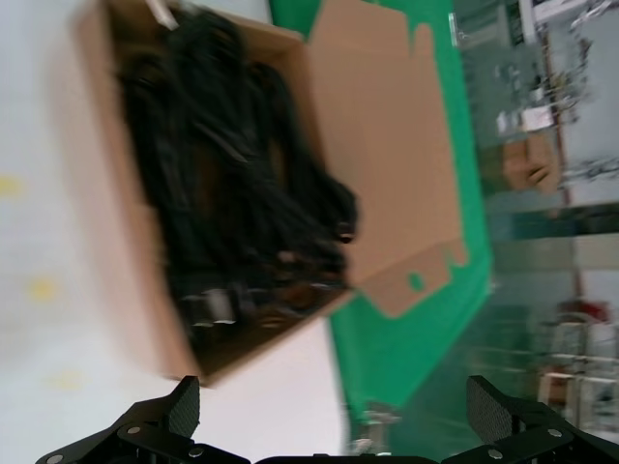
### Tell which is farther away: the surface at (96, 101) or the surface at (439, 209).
The surface at (439, 209).

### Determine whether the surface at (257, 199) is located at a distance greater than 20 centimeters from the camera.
Yes.

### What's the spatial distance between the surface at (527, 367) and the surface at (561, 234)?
205.9 centimeters.

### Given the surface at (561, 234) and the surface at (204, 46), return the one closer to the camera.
The surface at (204, 46).

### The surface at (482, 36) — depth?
313.5 centimeters.

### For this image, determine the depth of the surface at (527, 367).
328.6 centimeters.

